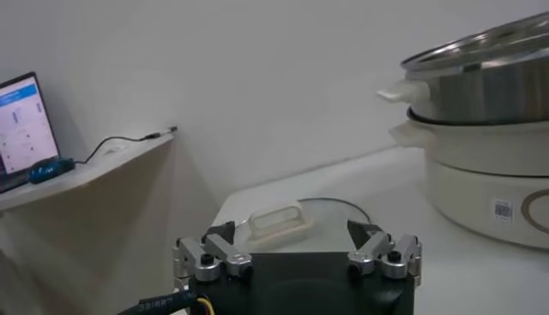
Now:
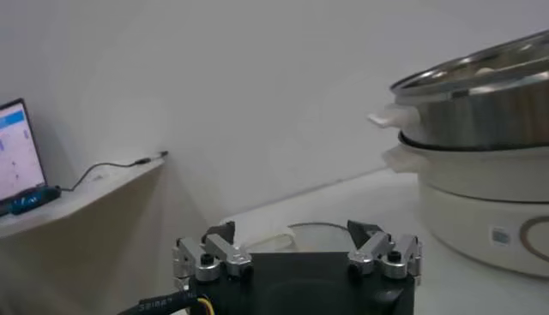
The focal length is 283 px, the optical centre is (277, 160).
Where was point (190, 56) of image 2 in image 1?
[199, 31]
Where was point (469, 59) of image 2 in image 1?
[484, 36]
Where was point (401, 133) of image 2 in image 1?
[410, 109]
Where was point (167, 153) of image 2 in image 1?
[176, 129]
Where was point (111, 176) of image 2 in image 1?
[122, 150]
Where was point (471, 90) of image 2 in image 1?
[483, 64]
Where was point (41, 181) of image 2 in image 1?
[55, 153]
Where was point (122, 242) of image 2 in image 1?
[133, 214]
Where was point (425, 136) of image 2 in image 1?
[434, 111]
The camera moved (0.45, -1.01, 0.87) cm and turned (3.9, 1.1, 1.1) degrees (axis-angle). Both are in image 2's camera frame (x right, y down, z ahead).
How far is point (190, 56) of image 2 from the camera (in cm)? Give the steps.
In image 1: (199, 31)
Lens distortion: small
Corrected for the turn = (199, 31) rotated by (-3.9, -1.1, -1.1) degrees = (193, 54)
Shift in x = 193 - 190 = 3 px, too small to triangulate
Depth by eye ≈ 66.9 cm
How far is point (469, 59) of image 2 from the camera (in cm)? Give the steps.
In image 1: (484, 36)
Lens distortion: small
Corrected for the turn = (484, 36) rotated by (-3.9, -1.1, -1.1) degrees = (468, 56)
Shift in y = 56 - 59 = -3 px, too small to triangulate
Depth by eye ≈ 44.8 cm
